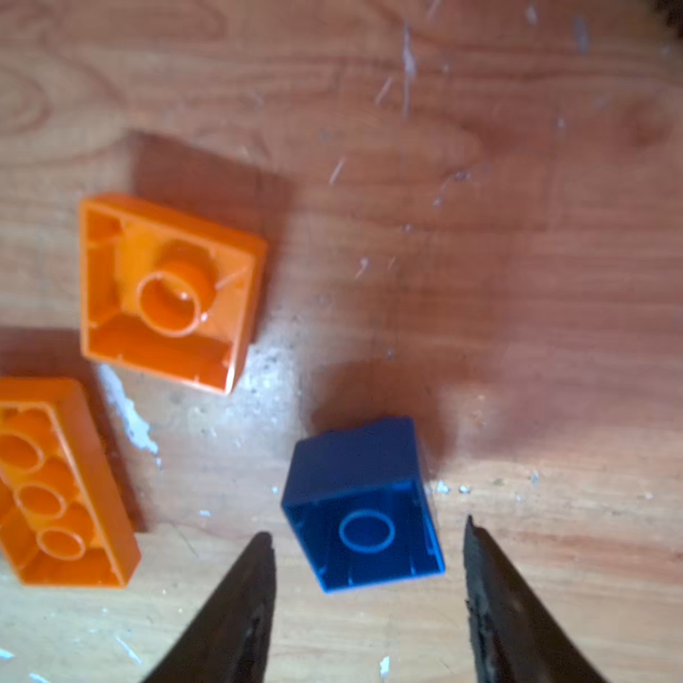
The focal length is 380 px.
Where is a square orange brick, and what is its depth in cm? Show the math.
Location: (173, 289)
Endpoints: (139, 370), (181, 212)
Apparent size = √((181 - 139)² + (370 - 212)²) = 163 px
Physical size ≈ 3.3 cm
Distance = focal length · physical size / apparent size = 380 · 3.3 / 163 = 7.7 cm
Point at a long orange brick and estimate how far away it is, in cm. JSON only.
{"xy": [31, 485], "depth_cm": 10.4}
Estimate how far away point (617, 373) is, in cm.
9.8
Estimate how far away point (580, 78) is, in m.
0.07
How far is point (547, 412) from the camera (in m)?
0.10
